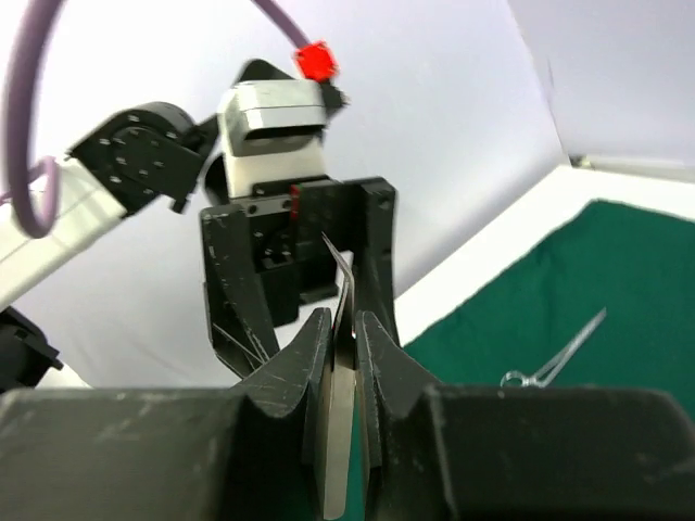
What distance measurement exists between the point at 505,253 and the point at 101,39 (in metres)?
0.65

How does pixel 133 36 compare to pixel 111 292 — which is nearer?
pixel 133 36

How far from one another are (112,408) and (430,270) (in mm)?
813

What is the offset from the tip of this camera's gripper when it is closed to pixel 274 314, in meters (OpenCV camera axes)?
(-0.043, 0.017, 0.126)

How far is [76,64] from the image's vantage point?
53.5 cm

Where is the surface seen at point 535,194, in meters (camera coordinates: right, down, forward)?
(0.347, -0.117, 0.775)

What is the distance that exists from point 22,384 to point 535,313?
0.57 metres

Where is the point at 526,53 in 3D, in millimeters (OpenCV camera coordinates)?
(315, -358, 737)

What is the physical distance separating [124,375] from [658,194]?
0.87 m

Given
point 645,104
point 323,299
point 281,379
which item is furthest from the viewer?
point 645,104

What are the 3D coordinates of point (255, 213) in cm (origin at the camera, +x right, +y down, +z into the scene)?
(-4.9, -2.5, 23.6)

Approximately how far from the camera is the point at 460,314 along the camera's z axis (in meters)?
0.64

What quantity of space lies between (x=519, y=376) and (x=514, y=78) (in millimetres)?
525

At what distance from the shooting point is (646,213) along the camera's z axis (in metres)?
0.59

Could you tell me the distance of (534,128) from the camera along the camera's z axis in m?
0.79

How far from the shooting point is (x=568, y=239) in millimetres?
632

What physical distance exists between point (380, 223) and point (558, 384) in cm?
34.2

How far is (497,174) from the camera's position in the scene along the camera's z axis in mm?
803

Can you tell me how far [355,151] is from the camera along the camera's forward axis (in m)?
0.70

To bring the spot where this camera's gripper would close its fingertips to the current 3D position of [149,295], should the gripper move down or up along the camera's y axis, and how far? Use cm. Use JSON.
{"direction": "down", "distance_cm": 3.9}

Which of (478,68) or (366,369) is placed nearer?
(366,369)

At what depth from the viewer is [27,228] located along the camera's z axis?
28.2 centimetres

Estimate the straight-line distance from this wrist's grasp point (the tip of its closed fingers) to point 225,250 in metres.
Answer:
0.09

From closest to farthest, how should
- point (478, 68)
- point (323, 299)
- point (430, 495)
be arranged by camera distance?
point (430, 495) < point (323, 299) < point (478, 68)

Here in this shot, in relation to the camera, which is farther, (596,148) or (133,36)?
(596,148)

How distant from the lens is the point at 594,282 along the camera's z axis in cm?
54.7

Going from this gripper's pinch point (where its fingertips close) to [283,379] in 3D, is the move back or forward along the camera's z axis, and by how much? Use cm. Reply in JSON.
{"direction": "back", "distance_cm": 6.5}
